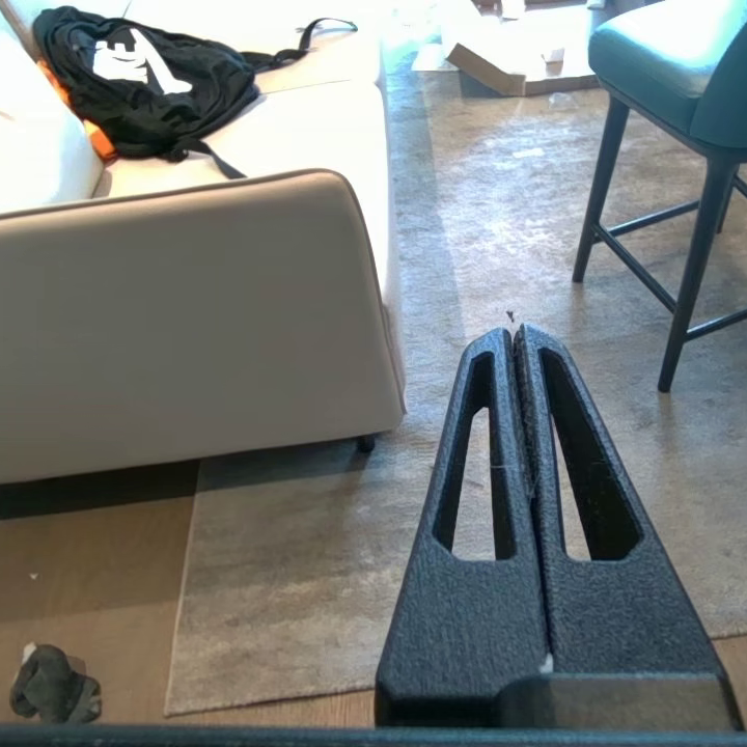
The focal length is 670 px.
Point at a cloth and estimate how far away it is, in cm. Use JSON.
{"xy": [52, 684], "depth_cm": 103.3}
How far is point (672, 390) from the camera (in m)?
1.364
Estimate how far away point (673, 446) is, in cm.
128.4
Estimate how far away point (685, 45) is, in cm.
104.2
